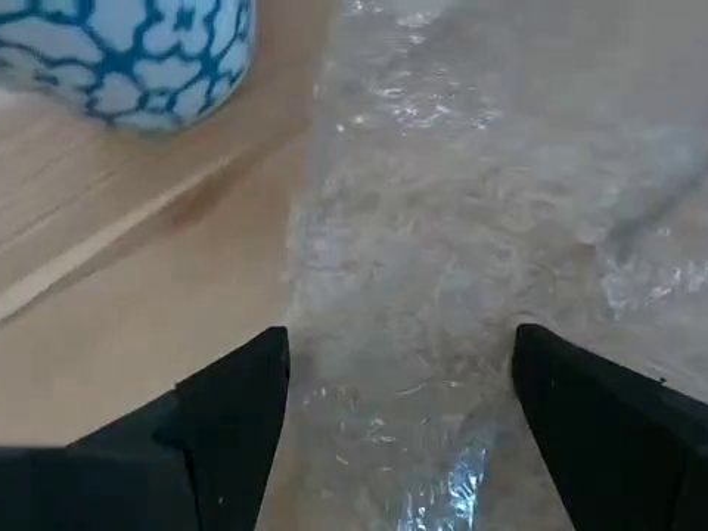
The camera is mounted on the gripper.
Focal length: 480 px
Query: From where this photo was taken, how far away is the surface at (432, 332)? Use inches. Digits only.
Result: 4.2
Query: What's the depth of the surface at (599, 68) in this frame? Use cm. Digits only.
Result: 11.8
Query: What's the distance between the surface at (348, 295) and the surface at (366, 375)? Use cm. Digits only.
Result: 1.9
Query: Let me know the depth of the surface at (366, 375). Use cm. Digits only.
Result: 10.5
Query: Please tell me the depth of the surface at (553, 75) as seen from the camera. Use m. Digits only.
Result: 0.119
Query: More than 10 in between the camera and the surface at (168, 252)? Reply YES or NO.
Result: NO
